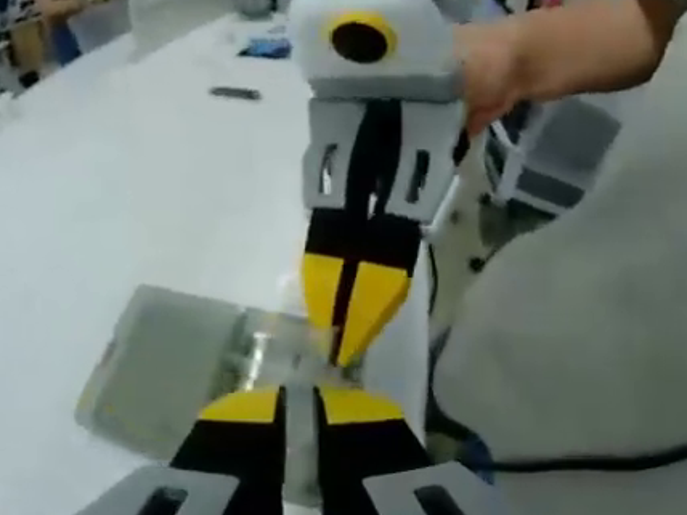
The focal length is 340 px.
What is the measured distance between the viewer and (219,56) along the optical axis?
32.75 inches

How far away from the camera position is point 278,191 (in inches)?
18.95

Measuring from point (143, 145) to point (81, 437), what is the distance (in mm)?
486

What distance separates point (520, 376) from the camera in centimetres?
21.6

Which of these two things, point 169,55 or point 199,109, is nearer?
point 199,109

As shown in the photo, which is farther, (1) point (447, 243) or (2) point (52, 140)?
(1) point (447, 243)

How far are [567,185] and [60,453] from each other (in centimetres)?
169.4

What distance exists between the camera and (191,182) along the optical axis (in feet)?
1.521

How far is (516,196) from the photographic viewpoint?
120.6 centimetres

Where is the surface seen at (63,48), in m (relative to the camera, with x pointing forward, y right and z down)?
(0.838, -1.119, -0.864)

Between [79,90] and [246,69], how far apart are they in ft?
1.587

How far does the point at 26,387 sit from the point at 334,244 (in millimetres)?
364

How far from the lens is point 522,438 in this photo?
194 millimetres

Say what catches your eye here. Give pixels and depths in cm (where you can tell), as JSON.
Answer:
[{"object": "white-shirted torso", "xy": [615, 381]}, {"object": "white table", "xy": [40, 238], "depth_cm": 34.1}]

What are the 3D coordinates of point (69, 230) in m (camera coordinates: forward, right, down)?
(0.361, -0.378, -0.034)

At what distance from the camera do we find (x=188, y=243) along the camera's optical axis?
0.392 meters

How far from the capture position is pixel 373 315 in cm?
14.2

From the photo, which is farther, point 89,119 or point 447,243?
point 447,243
